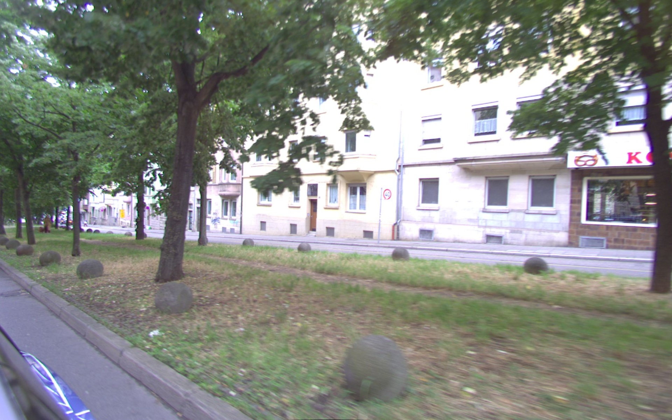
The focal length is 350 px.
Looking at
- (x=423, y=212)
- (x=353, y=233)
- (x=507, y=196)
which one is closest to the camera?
(x=507, y=196)

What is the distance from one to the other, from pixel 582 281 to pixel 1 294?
1180 centimetres

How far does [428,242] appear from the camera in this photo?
19091 mm

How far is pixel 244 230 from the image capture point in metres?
30.9

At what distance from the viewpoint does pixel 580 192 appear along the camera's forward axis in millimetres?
14624

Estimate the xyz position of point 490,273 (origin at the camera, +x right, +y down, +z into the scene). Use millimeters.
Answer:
(3547, 1389, 7734)

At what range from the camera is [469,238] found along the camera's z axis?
17.6 metres

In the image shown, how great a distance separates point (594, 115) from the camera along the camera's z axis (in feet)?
16.7

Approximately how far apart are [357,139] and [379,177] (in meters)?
2.61

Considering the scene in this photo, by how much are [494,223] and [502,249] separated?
1.90m

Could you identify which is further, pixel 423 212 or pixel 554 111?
pixel 423 212

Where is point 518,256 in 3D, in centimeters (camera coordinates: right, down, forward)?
(746, 184, 1392)

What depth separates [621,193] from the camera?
1606 centimetres

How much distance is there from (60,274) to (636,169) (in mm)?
19216

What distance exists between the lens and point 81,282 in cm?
728

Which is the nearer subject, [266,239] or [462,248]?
[462,248]

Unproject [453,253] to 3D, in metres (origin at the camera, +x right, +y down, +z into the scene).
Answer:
(5.48, 1.93, 15.64)

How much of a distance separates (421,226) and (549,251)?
6.41m

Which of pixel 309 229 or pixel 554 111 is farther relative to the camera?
pixel 309 229

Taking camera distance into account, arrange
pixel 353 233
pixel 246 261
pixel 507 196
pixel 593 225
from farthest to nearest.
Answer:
pixel 353 233, pixel 507 196, pixel 593 225, pixel 246 261

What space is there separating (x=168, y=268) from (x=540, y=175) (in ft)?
50.7

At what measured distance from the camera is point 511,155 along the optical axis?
1584 cm

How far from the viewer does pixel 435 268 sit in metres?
8.08
